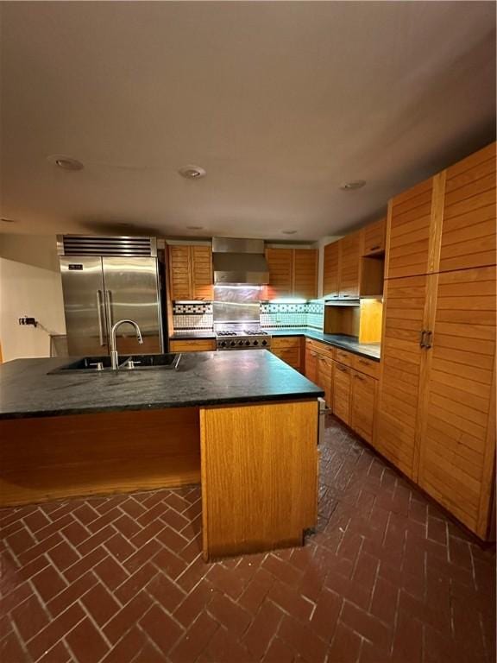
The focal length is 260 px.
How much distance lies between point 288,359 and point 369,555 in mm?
2902

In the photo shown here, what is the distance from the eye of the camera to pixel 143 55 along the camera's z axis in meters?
1.08

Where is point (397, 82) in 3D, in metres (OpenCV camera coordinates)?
(0.69, -1.16, 1.20)

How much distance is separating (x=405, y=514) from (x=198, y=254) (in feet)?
12.6

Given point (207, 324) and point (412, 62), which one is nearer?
point (412, 62)

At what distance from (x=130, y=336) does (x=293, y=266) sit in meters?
2.80

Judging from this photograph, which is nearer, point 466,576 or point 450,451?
point 466,576

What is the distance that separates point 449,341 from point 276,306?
3232 millimetres

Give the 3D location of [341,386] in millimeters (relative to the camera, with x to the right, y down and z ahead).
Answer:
(1065, 629, 2957)

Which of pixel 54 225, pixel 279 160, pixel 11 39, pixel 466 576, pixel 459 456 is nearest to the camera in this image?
pixel 11 39

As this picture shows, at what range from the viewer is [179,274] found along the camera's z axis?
4031mm

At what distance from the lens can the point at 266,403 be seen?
137 cm

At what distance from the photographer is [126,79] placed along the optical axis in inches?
47.3

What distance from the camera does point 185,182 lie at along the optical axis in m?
2.26

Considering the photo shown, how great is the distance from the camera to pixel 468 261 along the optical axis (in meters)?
1.53

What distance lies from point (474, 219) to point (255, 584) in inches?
90.6

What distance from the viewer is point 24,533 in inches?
62.2

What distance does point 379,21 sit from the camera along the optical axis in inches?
36.9

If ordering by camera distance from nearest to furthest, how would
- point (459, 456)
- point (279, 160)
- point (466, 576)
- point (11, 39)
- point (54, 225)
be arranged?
1. point (11, 39)
2. point (466, 576)
3. point (459, 456)
4. point (279, 160)
5. point (54, 225)

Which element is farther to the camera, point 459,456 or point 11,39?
point 459,456

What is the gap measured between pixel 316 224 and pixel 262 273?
1.07m

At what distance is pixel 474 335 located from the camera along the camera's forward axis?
1494 mm

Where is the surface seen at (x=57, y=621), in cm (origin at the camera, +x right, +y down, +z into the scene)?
(-84, 128, 114)
